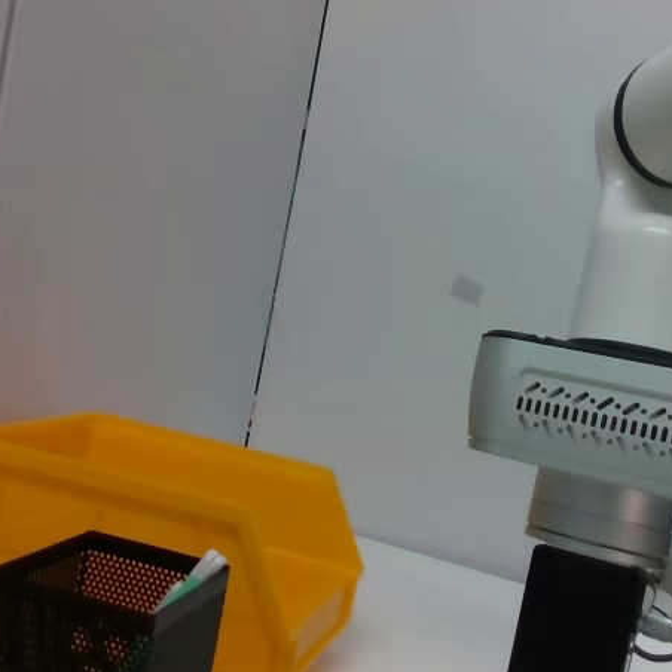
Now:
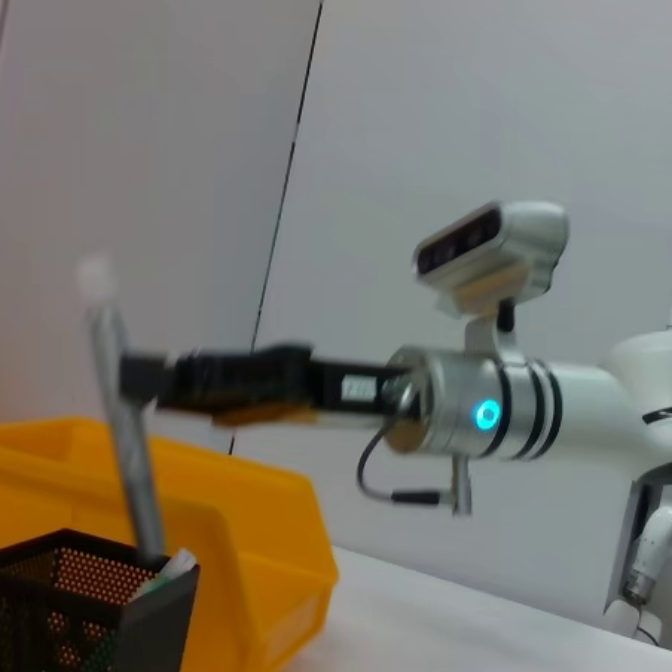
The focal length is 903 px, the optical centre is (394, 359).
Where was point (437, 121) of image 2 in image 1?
[450, 102]
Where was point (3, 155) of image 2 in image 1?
[14, 148]
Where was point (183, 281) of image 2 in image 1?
[196, 271]
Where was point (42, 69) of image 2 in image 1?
[51, 58]
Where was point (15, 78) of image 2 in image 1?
[24, 68]
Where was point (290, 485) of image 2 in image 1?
[312, 478]
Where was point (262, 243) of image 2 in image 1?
[274, 230]
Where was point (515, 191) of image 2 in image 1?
[530, 172]
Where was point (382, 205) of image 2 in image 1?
[395, 189]
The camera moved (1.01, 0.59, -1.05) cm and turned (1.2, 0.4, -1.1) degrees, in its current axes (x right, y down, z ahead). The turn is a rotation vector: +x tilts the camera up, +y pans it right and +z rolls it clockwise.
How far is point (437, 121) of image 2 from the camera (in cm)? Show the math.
Same point in image 1: (450, 102)
Lens distortion: small
Without the rotation = (450, 102) rotated by (-1.2, -0.4, 1.1) degrees = (448, 123)
Parallax in x = 448 - 437 = 11 px
Pixels from centre = 448 - 394 = 54 px
Depth = (focal length * move right - pixels from centre * move ahead) / parallax = (903 * 1.01 - 54 * (-1.05)) / 11 = (912.03 - (-56.7)) / 11 = 968.73 / 11 = 88.1 cm
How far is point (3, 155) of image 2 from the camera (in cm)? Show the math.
Same point in image 1: (14, 148)
Lens distortion: small
Without the rotation = (14, 148) rotated by (-1.2, -0.4, 1.1) degrees = (12, 160)
Parallax in x = 12 - 3 = 9 px, too small to triangulate
Estimated depth ~ 56.3 cm
